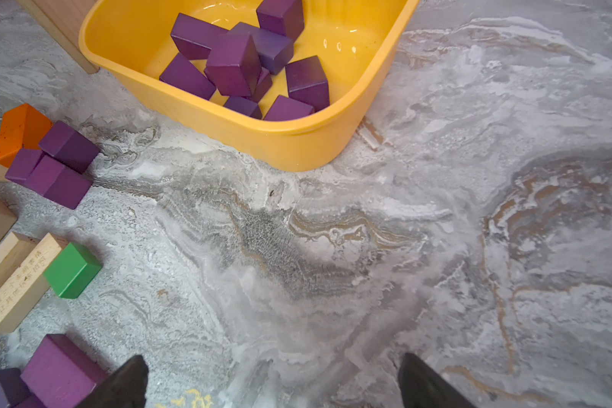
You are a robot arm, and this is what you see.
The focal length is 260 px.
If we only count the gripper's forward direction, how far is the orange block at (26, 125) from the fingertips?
Roughly 20.2 centimeters.
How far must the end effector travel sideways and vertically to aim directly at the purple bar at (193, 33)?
7.3 centimeters left and 12.9 centimeters up to line up with the purple bar at (193, 33).
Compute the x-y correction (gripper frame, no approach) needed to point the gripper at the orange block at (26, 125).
The sideways and vertical offset from the gripper's axis to the orange block at (26, 125) is 24.2 centimeters left and 5.5 centimeters up.
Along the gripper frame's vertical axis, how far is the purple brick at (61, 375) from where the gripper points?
The up/down offset of the purple brick at (61, 375) from the tool axis, in the gripper frame, is 7.4 centimeters down.
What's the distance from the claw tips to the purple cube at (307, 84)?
Around 17.8 centimeters, I'd say.
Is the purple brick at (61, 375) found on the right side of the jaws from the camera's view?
No
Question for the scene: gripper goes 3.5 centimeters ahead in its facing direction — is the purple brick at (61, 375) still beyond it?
Yes
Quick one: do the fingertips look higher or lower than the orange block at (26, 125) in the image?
In the image, the fingertips appear lower than the orange block at (26, 125).
